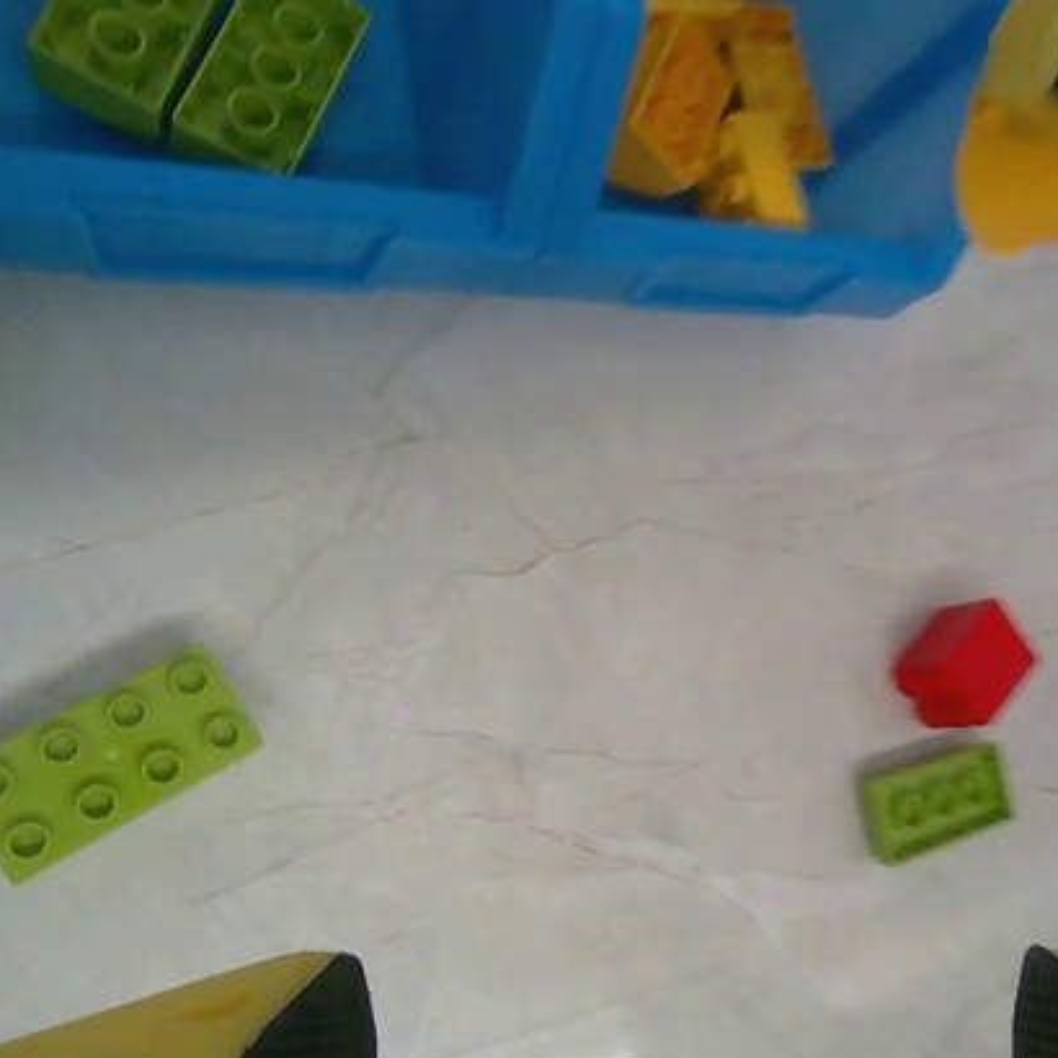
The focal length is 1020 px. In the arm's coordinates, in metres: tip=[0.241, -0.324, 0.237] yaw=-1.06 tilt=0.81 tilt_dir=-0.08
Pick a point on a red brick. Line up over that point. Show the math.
Red brick: pixel (963, 659)
Spot straight below the gripper: (289, 882)
Offset right in the picture ≈ 0.222 m
Offset up in the picture ≈ 0.071 m
Picture right, in the arm's axes = (cos(yaw), sin(yaw)) = (cos(-1.06), sin(-1.06)) = (0.489, -0.872)
Picture up, in the arm's axes = (-sin(yaw), cos(yaw)) = (0.872, 0.489)
Move = offset right × picture right + offset up × picture up = 0.222 × (0.489, -0.872) + 0.071 × (0.872, 0.489) = (0.170, -0.159) m
Goal = tip + move = (0.241, -0.324) + (0.170, -0.159) = (0.411, -0.483) m
Distance to move = √(0.170² + (-0.159)²) = 0.233 m
Lined up before the move (within 0.02 m)? 0.233 ≥ 0.02, so no
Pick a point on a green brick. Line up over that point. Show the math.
Green brick: pixel (932, 801)
Spot straight below the gripper: (289, 882)
Offset right in the picture ≈ 0.224 m
Offset up in the picture ≈ 0.021 m
Picture right, in the arm's axes = (cos(yaw), sin(yaw)) = (cos(-1.06), sin(-1.06)) = (0.489, -0.872)
Picture up, in the arm's axes = (-sin(yaw), cos(yaw)) = (0.872, 0.489)
Move = offset right × picture right + offset up × picture up = 0.224 × (0.489, -0.872) + 0.021 × (0.872, 0.489) = (0.128, -0.185) m
Goal = tip + move = (0.241, -0.324) + (0.128, -0.185) = (0.369, -0.509) m
Distance to move = √(0.128² + (-0.185)²) = 0.225 m
Lined up before the move (within 0.02 m)? 0.225 ≥ 0.02, so no
